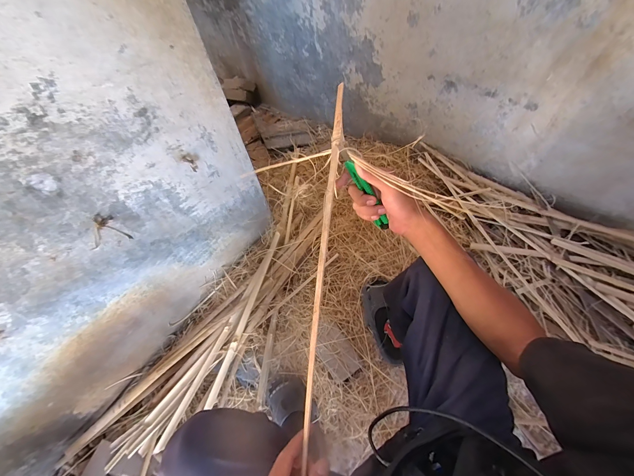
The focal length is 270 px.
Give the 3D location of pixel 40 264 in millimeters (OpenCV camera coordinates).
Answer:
(-559, 54, 539)

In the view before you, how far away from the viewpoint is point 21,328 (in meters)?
0.57

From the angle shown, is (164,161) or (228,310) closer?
(164,161)

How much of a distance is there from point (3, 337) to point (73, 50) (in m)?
0.58

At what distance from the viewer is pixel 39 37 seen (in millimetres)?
404

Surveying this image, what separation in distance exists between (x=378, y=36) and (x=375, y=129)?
1.310ft

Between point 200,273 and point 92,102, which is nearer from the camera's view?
point 92,102

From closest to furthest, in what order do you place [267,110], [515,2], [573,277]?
1. [515,2]
2. [573,277]
3. [267,110]

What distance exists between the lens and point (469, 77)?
93.4 centimetres

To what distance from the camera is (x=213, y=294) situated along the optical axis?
1.02 meters

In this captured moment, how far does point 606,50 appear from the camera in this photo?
0.72 metres

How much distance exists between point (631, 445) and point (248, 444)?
47.3 cm

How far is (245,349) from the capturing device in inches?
35.18

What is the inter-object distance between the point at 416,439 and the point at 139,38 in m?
0.80

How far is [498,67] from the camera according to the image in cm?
86.4

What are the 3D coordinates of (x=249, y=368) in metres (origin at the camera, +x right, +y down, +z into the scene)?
(-0.224, 0.434, 0.884)

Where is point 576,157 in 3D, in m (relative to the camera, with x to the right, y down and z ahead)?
(0.859, -0.264, 0.882)

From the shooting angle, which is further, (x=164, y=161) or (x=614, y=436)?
(x=164, y=161)

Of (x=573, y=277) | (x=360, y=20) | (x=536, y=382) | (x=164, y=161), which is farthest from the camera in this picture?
(x=360, y=20)

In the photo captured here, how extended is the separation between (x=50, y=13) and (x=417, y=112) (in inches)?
44.39

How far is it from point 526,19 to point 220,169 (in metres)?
0.98

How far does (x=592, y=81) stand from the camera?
773mm

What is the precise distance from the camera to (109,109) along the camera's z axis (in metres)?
0.52
